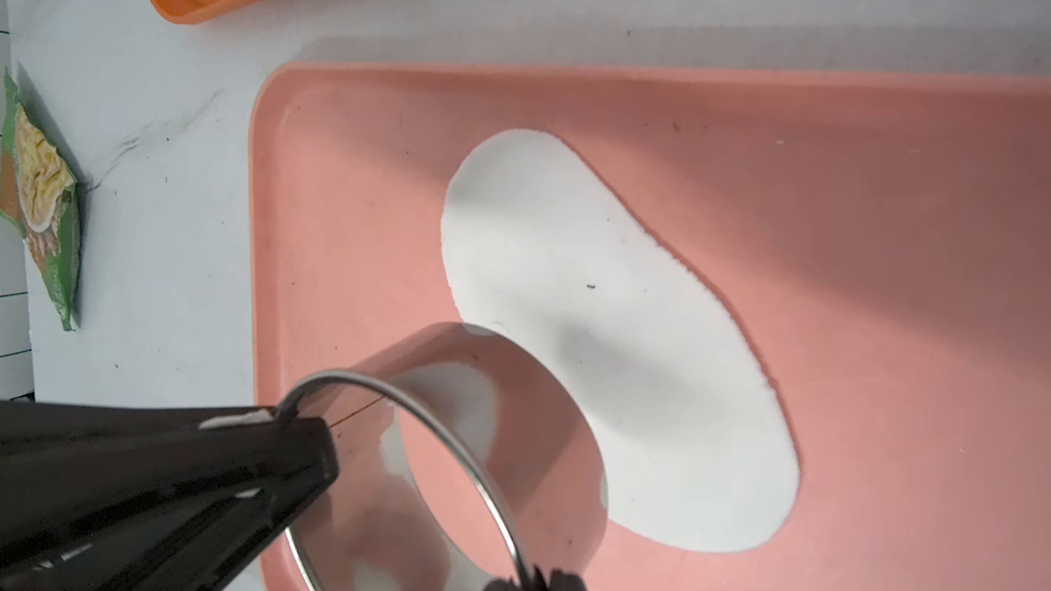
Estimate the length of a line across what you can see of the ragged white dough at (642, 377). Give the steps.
True size: about 15.1 cm
Opposite edges: (473, 151), (764, 541)
Size in the image = sqrt((764 - 473)^2 + (541 - 151)^2) = 487 px
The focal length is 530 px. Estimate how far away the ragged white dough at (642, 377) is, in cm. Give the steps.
Depth = focal length * true size / size in the image = 530 * 15.1 / 487 = 16.4 cm
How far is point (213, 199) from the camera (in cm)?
29.6
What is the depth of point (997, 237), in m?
0.12
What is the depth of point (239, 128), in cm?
27.3
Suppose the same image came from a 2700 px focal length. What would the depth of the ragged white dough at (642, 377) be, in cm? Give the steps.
Depth = focal length * true size / size in the image = 2700 * 15.1 / 487 = 83.7 cm
